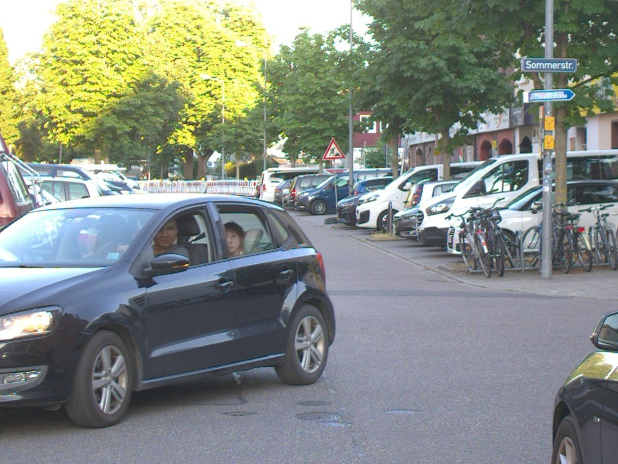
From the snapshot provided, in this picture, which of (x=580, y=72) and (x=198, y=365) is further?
(x=580, y=72)

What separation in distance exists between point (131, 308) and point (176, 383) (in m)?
0.74

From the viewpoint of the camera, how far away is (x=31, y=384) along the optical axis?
10110mm

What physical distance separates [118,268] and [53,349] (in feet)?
2.97

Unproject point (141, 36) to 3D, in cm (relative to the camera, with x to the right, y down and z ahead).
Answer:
(-749, -865, 7629)

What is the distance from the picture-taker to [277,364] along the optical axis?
1201 cm

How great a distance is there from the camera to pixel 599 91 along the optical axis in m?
28.7

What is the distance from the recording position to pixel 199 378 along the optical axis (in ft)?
36.4

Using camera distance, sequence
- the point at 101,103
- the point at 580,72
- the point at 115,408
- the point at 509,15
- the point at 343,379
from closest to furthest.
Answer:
the point at 115,408 → the point at 343,379 → the point at 580,72 → the point at 509,15 → the point at 101,103

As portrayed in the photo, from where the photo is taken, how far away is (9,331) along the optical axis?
1029 cm

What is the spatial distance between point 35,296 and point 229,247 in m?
2.68

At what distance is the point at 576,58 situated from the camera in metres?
29.0

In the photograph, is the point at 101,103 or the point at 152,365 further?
the point at 101,103

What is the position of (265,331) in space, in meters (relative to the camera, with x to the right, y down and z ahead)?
(-0.30, 0.69, 11.88)

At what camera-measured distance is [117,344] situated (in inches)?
410

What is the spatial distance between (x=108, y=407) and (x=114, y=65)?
211 ft

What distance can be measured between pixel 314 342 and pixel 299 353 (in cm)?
18

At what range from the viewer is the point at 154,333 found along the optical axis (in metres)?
10.9

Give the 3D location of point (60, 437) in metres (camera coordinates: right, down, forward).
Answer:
(-1.47, 1.21, 10.14)

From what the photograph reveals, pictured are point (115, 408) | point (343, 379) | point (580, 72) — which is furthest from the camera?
point (580, 72)

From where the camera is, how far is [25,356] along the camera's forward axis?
1008 centimetres

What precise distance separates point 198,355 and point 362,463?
7.24 ft
